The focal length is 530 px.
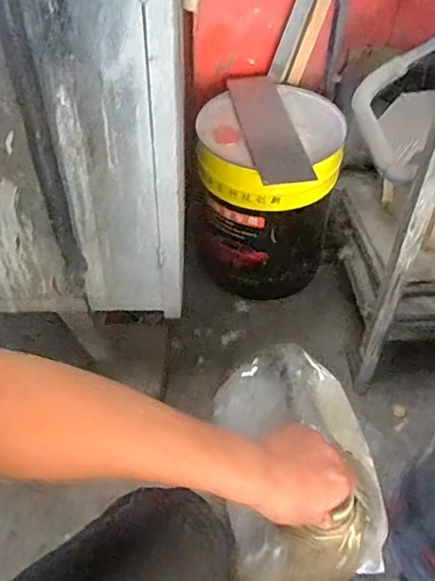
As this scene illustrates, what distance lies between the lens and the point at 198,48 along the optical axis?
1038 millimetres

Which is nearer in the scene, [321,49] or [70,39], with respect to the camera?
[70,39]

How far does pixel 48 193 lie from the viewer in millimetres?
678

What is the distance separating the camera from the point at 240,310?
110.8 cm

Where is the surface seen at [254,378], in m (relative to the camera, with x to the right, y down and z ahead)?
(0.045, 0.107, 0.641)

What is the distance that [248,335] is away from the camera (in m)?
1.072

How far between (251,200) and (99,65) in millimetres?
405

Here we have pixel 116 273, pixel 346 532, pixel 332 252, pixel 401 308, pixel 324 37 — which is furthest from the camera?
pixel 332 252

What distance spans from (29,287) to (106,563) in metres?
0.451

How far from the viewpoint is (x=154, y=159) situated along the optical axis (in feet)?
2.110

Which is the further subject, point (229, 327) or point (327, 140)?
point (229, 327)

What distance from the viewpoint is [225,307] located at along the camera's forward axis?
110.9 centimetres

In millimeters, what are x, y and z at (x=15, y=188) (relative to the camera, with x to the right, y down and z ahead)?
(-255, -129, 673)

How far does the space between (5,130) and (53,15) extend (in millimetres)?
150

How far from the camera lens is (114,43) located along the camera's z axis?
1.794ft

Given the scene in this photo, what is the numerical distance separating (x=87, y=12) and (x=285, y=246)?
586mm

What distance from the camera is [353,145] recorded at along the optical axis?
1.229 metres

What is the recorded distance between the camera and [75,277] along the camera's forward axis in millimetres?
794

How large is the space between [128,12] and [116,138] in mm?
142

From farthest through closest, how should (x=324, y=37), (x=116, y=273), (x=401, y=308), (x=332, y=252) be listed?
(x=332, y=252) > (x=324, y=37) > (x=401, y=308) > (x=116, y=273)

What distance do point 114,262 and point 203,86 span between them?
1.652ft

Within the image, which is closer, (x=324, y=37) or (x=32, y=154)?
(x=32, y=154)

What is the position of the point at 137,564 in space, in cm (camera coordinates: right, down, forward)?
(-7.4, 25.3, 48.6)
